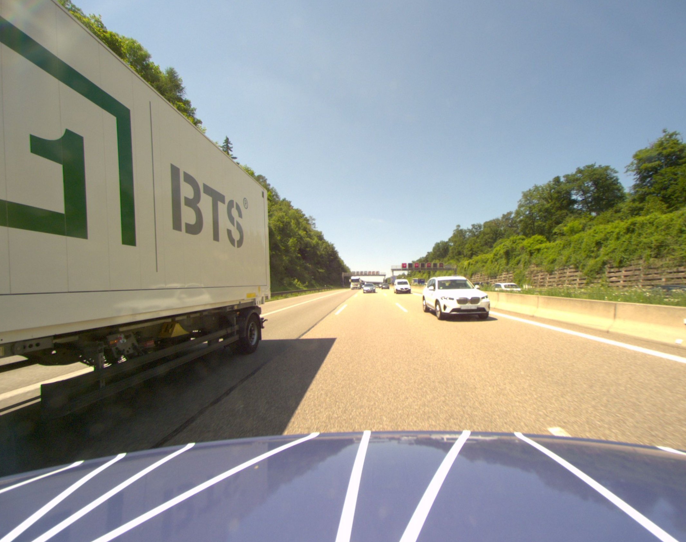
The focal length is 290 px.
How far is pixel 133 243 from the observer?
3560 millimetres

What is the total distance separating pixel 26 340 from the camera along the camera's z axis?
245 cm

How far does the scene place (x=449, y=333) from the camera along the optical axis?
8736mm

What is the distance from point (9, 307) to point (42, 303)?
219 mm

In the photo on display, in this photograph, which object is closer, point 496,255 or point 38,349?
point 38,349

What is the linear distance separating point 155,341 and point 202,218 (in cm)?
202

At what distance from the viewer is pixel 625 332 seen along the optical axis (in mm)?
6564

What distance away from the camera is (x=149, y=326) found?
3.77m

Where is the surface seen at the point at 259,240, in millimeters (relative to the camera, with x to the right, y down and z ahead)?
(-1978, -710, 7344)

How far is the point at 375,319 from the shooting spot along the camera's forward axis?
40.9 ft

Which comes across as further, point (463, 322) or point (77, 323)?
point (463, 322)

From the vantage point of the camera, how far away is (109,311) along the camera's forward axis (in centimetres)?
318

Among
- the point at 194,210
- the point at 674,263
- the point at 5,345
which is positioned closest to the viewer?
the point at 5,345

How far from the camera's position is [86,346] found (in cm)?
296

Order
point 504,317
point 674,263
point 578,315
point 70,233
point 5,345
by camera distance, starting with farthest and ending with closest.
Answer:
point 674,263 → point 504,317 → point 578,315 → point 70,233 → point 5,345

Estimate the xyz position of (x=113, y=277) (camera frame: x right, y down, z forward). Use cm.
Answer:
(-234, 8, 325)

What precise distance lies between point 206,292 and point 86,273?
6.69ft

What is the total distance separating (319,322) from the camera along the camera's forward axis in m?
12.5

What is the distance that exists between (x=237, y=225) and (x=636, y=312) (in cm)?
929

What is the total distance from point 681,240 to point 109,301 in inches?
1637

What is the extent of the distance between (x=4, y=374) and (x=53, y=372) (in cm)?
104

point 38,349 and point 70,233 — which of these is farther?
point 70,233

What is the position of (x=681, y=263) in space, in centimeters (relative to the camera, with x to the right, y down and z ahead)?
(3211, -74, 2513)
